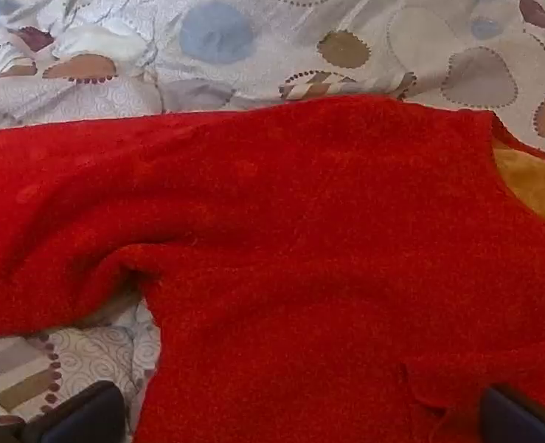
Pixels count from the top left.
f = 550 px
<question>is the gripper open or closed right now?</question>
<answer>it's open, with its two tips wide apart.</answer>
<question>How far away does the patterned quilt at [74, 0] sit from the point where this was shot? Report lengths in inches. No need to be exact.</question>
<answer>15</answer>
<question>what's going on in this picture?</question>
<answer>a red long-sleeved garment is laid out on a light quilted cover with dots and stripes, with two dark gripper tips at the bottom edge.</answer>
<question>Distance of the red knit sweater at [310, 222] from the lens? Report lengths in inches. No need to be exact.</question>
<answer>8</answer>
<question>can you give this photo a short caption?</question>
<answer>red top on a patterned quilt</answer>
